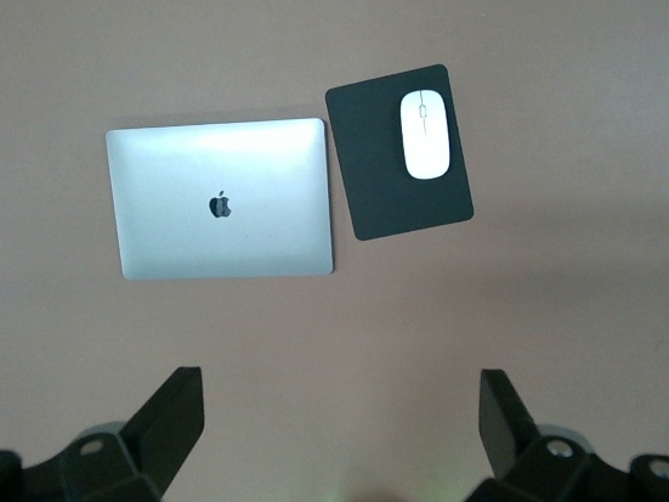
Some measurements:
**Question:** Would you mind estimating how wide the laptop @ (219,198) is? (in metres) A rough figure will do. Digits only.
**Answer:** 0.21

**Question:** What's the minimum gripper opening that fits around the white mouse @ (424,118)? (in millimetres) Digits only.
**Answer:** 57

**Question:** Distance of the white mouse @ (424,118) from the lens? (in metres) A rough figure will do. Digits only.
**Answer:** 0.60

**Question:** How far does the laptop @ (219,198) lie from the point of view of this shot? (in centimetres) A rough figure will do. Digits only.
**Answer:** 65

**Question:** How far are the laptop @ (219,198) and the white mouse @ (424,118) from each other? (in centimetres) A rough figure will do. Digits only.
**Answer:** 30

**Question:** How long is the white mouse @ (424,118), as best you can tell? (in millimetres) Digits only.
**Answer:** 111

